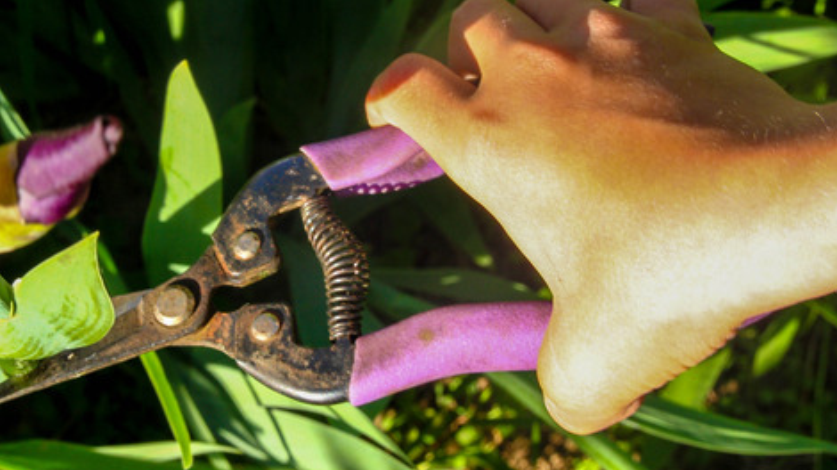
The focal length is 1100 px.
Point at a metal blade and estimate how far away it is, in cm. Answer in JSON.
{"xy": [79, 360], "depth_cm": 27.9}
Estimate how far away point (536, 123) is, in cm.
24.3
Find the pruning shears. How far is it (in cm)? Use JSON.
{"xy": [344, 292], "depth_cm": 27.8}
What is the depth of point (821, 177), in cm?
21.2
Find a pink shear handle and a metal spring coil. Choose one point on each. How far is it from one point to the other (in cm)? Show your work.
Pink shear handle: at (447, 346), depth: about 27.8 cm
Metal spring coil: at (337, 267), depth: about 27.7 cm
Gap across the image: about 3.4 cm
Depth gap = 27.8 - 27.7 = 0.1 cm
Total distance = sqrt(gap across the image^2 + depth gap^2) = sqrt(3.4^2 + 0.1^2) = 3.4 cm
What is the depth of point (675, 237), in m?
0.223
